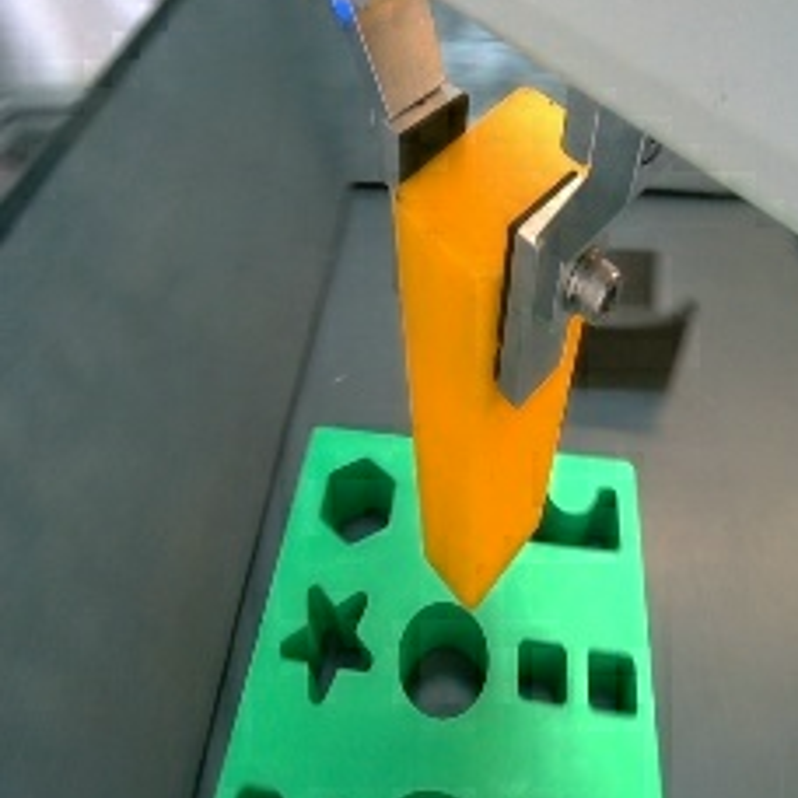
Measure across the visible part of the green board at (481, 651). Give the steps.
True size: about 22.8 cm
Edge pixels: (257, 651), (649, 651)
Size in the image = 649 - 257 = 392 px
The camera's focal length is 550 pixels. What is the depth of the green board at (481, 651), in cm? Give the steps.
Depth = focal length * true size / size in the image = 550 * 22.8 / 392 = 32.0 cm
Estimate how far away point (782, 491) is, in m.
0.42
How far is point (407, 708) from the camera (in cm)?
30.3
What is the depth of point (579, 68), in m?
0.08
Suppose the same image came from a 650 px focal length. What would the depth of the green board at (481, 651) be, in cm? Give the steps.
Depth = focal length * true size / size in the image = 650 * 22.8 / 392 = 37.8 cm
